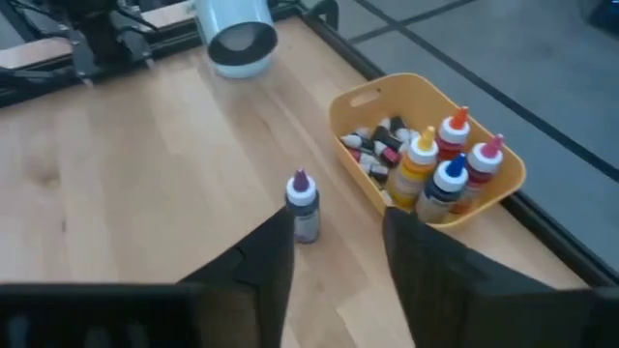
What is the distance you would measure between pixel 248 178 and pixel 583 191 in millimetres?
1624

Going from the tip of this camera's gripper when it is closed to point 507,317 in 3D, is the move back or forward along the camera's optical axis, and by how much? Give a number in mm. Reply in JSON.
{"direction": "back", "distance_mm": 61}

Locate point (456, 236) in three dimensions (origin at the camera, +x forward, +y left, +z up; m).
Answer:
(0.364, -0.172, -0.074)

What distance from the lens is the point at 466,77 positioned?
1.897 metres

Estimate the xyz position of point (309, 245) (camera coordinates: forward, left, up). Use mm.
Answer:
(362, -1, -83)

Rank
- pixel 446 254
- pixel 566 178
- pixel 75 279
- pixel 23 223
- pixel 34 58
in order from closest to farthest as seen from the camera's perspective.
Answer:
pixel 446 254, pixel 75 279, pixel 23 223, pixel 34 58, pixel 566 178

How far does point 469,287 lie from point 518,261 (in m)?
0.358

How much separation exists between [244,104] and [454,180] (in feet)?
1.110

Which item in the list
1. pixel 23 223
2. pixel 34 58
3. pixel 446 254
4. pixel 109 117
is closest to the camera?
pixel 446 254

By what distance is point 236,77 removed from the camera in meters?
0.542

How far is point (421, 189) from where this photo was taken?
0.350 m

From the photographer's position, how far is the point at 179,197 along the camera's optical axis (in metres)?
0.404

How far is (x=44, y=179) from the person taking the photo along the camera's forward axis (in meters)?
0.427

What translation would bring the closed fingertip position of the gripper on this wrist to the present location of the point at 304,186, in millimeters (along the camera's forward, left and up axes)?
(181, 15, 6)

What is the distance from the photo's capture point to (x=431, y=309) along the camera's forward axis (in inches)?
2.88

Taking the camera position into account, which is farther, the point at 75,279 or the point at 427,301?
the point at 75,279

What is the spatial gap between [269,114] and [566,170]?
1.596 m

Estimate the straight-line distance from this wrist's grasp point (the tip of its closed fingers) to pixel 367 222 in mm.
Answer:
277

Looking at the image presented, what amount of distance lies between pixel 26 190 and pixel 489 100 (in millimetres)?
2001

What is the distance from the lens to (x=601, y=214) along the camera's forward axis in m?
1.317

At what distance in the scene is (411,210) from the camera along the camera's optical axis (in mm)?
379

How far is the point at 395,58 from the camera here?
2.020 metres

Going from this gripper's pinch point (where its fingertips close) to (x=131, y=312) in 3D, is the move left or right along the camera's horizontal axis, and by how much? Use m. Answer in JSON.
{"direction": "left", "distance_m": 0.031}

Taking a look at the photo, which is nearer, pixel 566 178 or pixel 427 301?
pixel 427 301

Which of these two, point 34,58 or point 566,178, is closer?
point 34,58

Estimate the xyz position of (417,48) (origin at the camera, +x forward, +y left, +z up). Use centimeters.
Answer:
(208.4, -72.1, 82.3)

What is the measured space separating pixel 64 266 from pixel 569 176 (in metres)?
1.837
